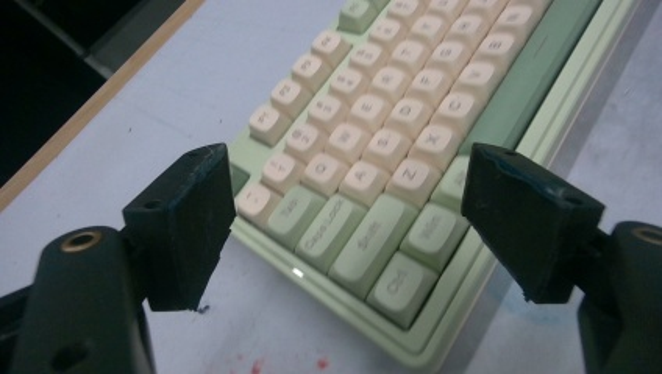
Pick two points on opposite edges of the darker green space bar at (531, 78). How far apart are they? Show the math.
Physical span ≈ 1.7 cm
Opposite edges: (513, 66), (548, 89)
Span in the image = √((548 − 513)² + (89 − 66)²) = 42 px
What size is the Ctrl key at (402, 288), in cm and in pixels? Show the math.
Physical span ≈ 2.1 cm
Opposite edges: (387, 315), (417, 264)
Span in the image = √((417 − 387)² + (315 − 264)²) = 59 px
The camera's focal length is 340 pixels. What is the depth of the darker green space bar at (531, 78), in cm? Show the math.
Depth = focal length × physical span / span in the image = 340 × 1.7 / 42 = 13.8 cm
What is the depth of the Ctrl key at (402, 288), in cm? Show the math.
Depth = focal length × physical span / span in the image = 340 × 2.1 / 59 = 12.1 cm
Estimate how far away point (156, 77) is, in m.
0.329
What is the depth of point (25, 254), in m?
0.262
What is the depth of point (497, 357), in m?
0.121
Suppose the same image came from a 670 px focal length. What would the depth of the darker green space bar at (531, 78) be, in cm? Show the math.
Depth = focal length × physical span / span in the image = 670 × 1.7 / 42 = 27.1 cm
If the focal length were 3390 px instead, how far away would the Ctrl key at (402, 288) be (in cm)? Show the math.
Depth = focal length × physical span / span in the image = 3390 × 2.1 / 59 = 120.7 cm
